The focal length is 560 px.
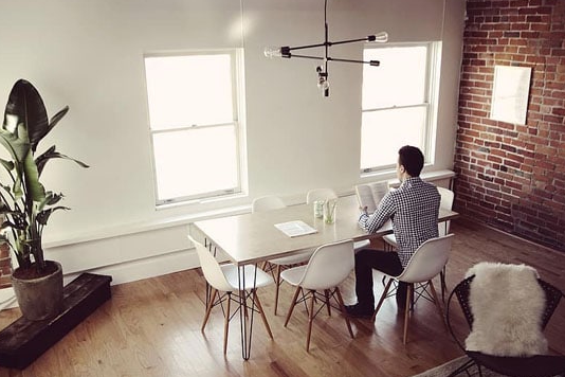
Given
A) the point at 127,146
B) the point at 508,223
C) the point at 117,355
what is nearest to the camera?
the point at 117,355

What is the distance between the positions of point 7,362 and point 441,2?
524cm

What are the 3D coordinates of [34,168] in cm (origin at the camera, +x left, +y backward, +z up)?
(174, -398, 14)

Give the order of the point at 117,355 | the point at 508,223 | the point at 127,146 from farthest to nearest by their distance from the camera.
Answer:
the point at 508,223 → the point at 127,146 → the point at 117,355

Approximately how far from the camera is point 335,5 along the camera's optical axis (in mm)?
5415

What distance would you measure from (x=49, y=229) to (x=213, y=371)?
6.40 ft

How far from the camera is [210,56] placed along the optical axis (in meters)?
5.10

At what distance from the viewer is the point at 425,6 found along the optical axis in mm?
5911

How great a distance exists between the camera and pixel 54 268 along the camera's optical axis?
14.1ft

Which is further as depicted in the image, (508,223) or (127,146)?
(508,223)

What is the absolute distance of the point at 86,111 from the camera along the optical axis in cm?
462

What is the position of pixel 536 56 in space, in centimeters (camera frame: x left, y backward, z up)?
(-250, -549, 129)

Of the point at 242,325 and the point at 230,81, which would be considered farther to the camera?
the point at 230,81

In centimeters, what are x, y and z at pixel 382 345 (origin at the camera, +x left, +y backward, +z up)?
(-72, -400, -113)

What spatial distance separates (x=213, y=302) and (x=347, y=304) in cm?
113

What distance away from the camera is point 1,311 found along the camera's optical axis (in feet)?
15.0

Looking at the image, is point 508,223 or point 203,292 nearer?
point 203,292

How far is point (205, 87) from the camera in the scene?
16.9 ft

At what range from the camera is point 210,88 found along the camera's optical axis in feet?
17.0

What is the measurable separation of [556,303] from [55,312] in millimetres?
3467

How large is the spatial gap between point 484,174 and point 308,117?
2.22 metres

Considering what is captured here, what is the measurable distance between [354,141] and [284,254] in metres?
2.48

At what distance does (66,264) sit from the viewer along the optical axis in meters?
4.80
